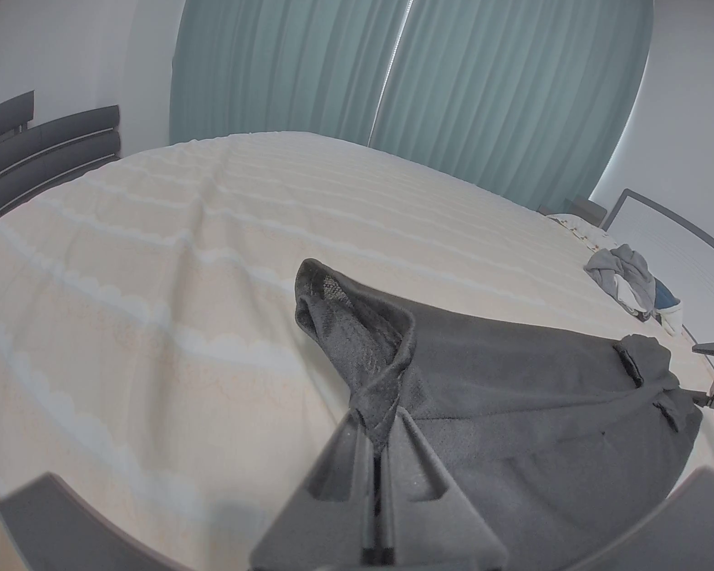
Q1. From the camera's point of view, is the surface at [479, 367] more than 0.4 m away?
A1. no

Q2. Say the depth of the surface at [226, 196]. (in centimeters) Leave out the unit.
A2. 26.9

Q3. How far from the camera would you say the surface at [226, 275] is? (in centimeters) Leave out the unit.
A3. 16.4

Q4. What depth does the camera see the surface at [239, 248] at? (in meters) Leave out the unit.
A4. 0.194

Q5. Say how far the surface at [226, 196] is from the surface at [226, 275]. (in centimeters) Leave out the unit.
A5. 16.3

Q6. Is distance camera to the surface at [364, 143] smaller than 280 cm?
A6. yes

